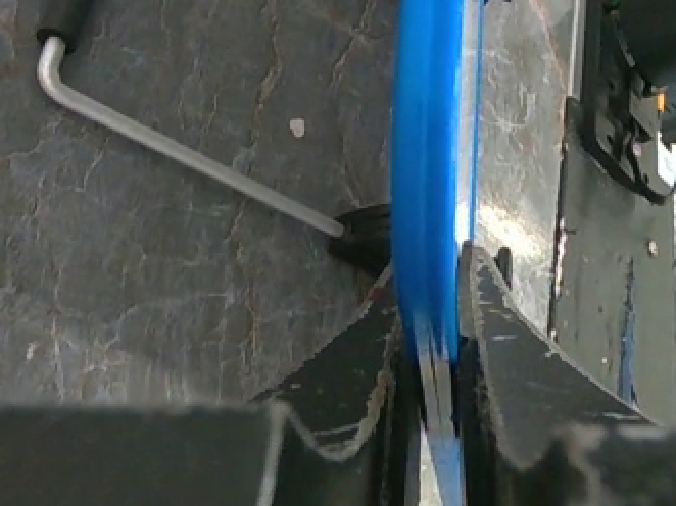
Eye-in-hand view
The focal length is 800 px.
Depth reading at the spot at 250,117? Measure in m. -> 0.257 m
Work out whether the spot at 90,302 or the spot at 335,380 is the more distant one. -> The spot at 90,302
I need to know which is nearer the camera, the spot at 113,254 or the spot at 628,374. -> The spot at 113,254
